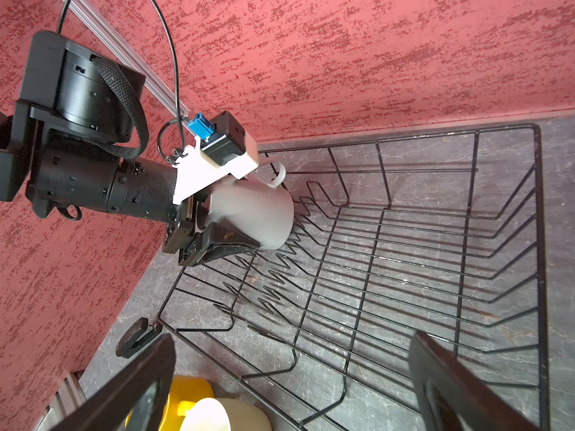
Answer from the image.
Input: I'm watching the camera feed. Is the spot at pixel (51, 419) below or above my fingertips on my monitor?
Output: below
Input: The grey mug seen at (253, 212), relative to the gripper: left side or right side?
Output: left
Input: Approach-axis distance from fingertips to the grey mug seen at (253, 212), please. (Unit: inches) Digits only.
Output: 7.4
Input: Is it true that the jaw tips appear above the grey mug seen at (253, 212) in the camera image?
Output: no
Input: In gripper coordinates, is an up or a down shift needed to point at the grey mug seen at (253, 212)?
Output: down
